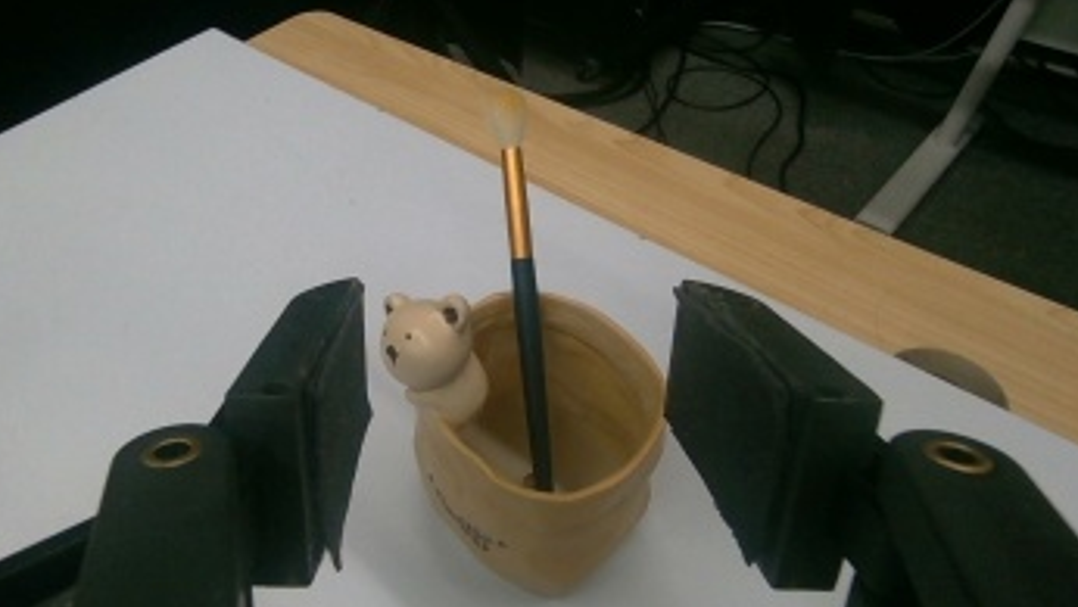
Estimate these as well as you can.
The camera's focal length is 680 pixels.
length the bear please
A) 0.024 m B) 0.058 m C) 0.090 m D) 0.037 m
Answer: D)
Find the true width of the bear.
A) 0.045 m B) 0.024 m C) 0.163 m D) 0.086 m
Answer: B)
What is the true 3D distance from the paintbrush seen at [531, 353] to the bear seen at [431, 362]?
A) 0.023 m B) 0.040 m
Answer: B)
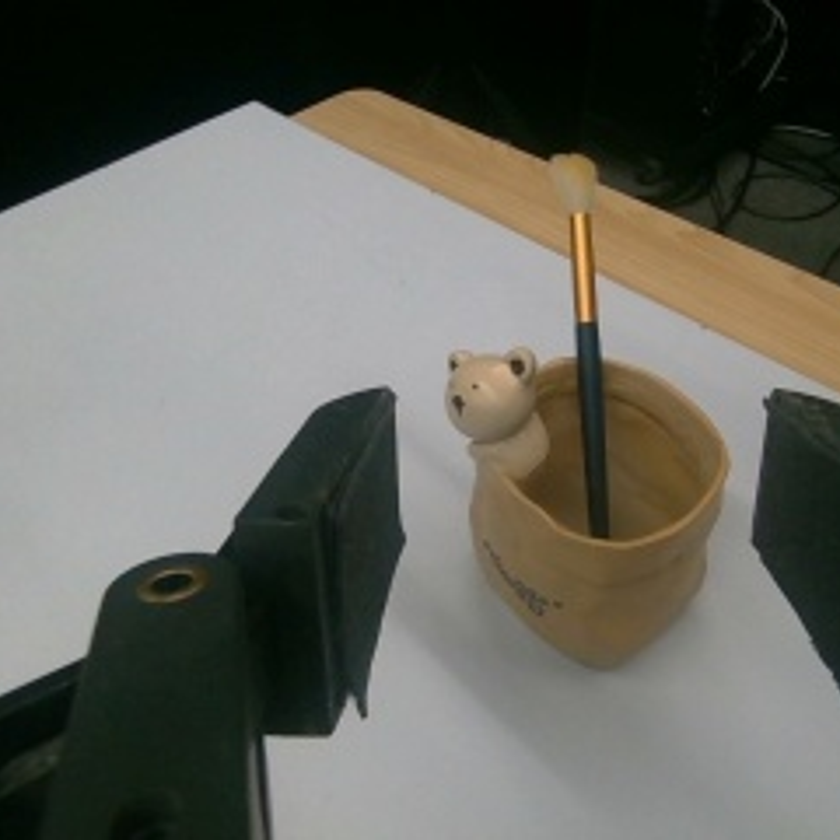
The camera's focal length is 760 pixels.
What is the true 3D distance from the bear seen at [491, 379] to the paintbrush seen at [572, 169]?
A) 0.158 m B) 0.079 m
Answer: B)
